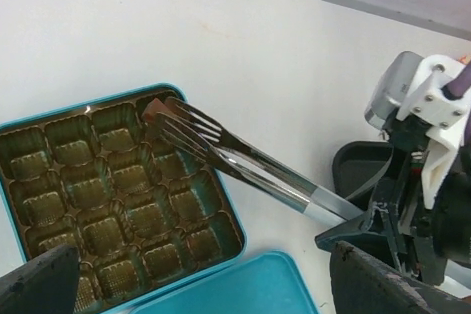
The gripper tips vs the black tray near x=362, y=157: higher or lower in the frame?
lower

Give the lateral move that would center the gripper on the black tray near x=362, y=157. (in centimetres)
right by 18.2 centimetres

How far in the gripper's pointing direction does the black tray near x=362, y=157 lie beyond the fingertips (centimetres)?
about 27.4 centimetres

